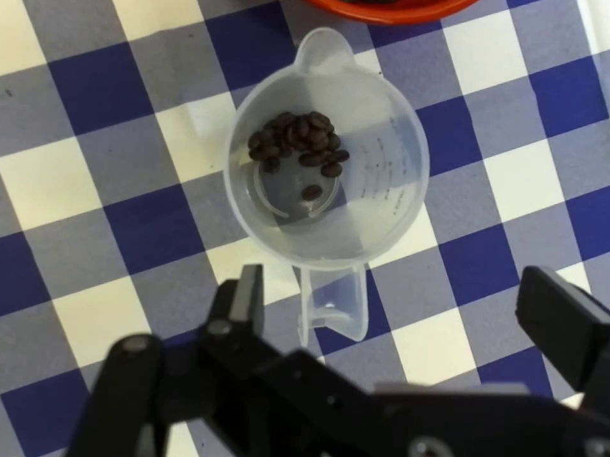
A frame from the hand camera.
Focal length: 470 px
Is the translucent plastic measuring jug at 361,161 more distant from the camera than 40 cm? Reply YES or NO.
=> NO.
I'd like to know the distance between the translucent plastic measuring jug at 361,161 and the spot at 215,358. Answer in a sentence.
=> Between the translucent plastic measuring jug at 361,161 and the spot at 215,358, the distance is 18.3 cm.
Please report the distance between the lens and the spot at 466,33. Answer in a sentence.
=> The camera depth at the spot at 466,33 is 28.3 cm.
